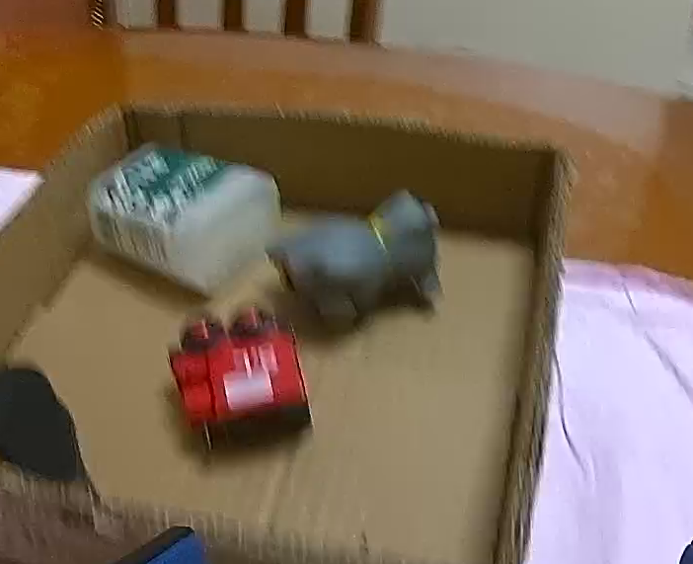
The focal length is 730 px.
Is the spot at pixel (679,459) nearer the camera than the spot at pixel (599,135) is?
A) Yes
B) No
A) Yes
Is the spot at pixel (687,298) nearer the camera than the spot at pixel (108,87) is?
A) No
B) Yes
B) Yes
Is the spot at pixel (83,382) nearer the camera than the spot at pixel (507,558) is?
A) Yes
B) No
B) No
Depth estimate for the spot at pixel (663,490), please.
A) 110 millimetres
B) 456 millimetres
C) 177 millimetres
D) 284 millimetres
D) 284 millimetres
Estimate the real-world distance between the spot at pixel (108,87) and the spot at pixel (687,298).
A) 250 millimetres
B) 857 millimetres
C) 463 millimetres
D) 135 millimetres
C) 463 millimetres
